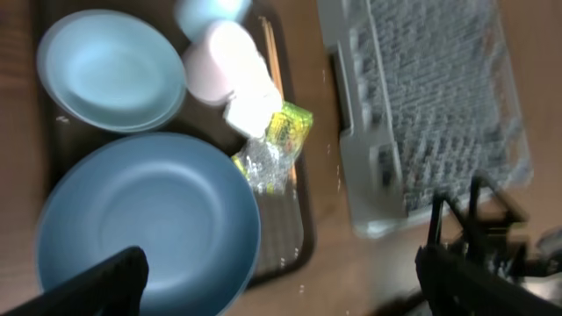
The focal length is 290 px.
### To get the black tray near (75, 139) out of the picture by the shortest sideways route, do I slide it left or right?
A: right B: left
B: left

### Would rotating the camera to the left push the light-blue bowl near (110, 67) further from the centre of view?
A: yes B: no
B: no

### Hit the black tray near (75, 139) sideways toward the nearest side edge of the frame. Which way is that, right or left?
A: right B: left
B: left

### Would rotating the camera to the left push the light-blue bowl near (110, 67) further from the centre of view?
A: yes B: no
B: no

